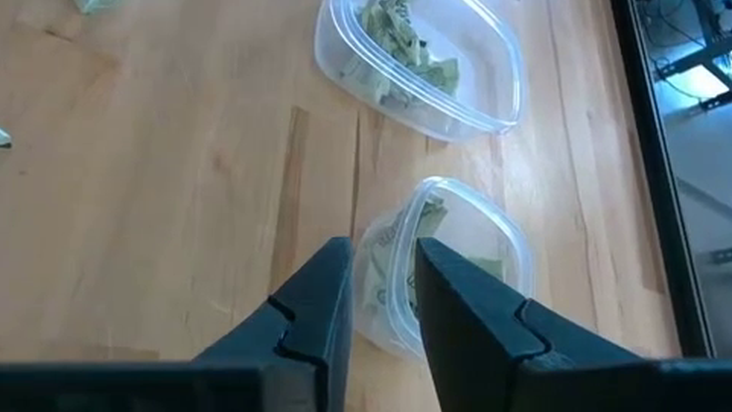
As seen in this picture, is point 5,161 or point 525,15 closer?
point 5,161

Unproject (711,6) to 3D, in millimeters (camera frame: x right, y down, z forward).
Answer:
(2135, -1233, 3055)

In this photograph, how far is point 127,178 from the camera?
0.207 meters

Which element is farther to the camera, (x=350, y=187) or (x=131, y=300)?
(x=350, y=187)

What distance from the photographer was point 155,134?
0.720 feet

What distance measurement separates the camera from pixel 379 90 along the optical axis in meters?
0.278

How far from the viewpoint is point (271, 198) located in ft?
0.811

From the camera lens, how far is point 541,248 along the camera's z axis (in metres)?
0.371

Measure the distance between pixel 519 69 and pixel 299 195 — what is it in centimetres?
18.0

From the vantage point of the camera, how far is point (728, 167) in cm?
319.2

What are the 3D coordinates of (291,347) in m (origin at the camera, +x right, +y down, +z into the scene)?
(-0.009, 0.017, 0.062)

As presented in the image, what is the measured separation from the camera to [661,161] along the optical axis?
1.672 ft

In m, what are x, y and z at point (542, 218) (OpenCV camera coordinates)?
(0.134, 0.009, 0.384)

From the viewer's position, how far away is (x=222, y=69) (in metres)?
0.249

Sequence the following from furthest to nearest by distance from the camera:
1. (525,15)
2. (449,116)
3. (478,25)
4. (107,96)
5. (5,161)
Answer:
(525,15) → (478,25) → (449,116) → (107,96) → (5,161)

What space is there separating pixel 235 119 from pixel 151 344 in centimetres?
11.2

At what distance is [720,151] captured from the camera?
10.546 ft

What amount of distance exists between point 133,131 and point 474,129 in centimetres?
18.9

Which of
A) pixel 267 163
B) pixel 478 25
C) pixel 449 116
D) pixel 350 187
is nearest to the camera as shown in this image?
pixel 267 163

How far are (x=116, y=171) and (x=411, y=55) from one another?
18.6 centimetres

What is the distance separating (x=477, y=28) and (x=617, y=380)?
340 mm

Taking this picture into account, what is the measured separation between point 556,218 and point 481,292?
1.115 ft

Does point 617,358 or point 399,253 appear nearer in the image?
point 617,358
